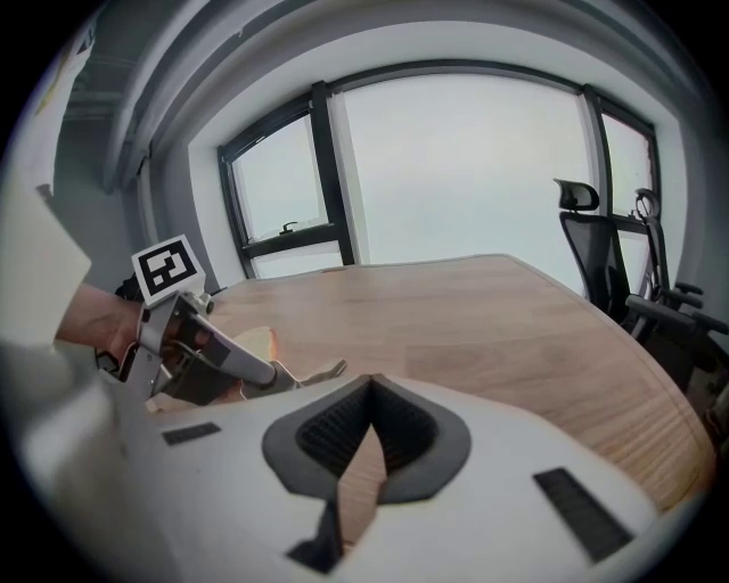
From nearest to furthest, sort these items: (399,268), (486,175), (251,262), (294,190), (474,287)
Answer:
(474,287) < (399,268) < (486,175) < (294,190) < (251,262)

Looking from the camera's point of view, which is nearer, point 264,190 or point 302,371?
point 302,371

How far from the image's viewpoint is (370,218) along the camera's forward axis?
0.956 metres

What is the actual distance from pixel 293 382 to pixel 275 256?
1.222 meters

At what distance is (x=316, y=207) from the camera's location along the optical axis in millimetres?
996

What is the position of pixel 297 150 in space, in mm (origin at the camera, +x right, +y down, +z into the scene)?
(-431, -862, 853)

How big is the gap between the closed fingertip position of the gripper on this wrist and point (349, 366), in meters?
0.123

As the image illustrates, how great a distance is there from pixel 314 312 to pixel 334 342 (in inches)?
5.20

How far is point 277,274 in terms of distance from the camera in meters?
1.238

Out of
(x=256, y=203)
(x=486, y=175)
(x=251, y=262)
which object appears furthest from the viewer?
(x=251, y=262)

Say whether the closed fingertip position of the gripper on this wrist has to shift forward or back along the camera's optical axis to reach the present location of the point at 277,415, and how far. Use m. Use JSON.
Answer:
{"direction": "back", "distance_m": 0.049}

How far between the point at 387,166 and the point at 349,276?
67.6 cm

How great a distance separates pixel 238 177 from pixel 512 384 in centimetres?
172.1

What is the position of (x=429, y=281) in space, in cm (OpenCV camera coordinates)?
(16.2, -2.0, 42.7)

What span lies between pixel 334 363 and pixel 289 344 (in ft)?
0.359

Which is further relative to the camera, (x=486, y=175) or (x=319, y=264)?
(x=319, y=264)

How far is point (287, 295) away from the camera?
0.528 m

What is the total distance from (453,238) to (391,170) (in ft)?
1.670

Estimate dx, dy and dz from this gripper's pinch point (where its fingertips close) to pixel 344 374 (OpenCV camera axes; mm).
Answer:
(-22, 56, 100)

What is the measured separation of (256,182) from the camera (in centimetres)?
99.5

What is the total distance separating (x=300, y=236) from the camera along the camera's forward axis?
1.033 m

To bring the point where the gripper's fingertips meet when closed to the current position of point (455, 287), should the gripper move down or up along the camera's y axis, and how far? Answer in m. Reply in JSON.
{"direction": "up", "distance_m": 0.058}

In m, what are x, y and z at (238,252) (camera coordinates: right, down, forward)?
(-1.006, -0.292, 1.146)

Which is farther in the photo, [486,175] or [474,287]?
[486,175]

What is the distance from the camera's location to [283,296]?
524 mm

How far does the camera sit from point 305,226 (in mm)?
1061

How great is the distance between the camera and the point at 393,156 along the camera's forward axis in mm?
779
